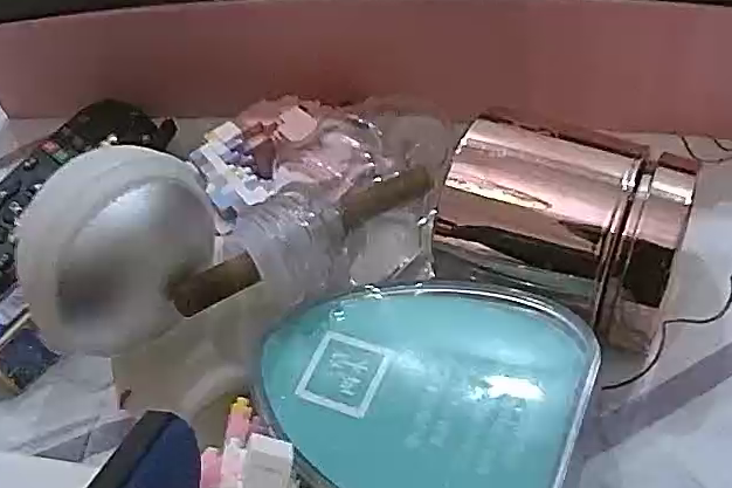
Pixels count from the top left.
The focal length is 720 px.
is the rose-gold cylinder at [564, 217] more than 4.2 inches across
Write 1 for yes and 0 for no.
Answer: 0
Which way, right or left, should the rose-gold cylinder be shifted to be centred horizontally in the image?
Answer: left
